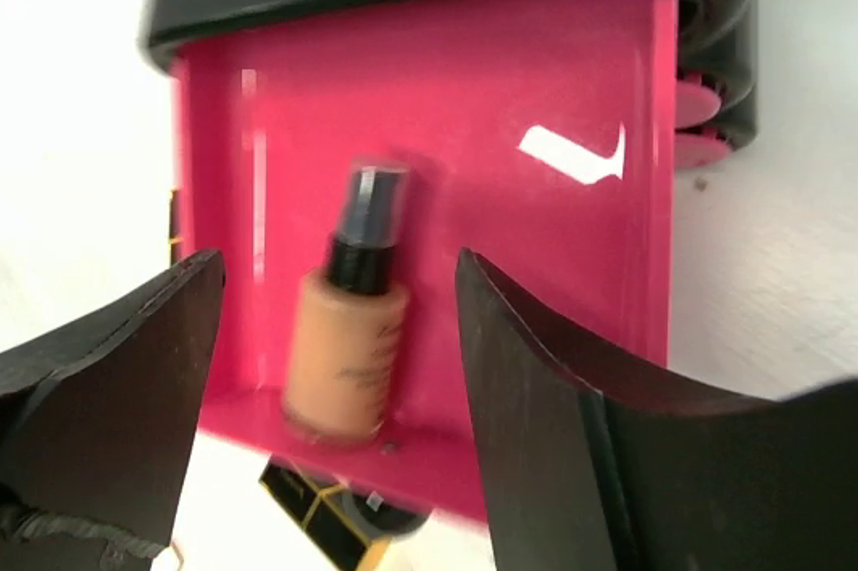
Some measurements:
tan bottle (x, y)	column 345, row 355
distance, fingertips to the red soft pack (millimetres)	not in frame
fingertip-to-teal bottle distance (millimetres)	not in frame
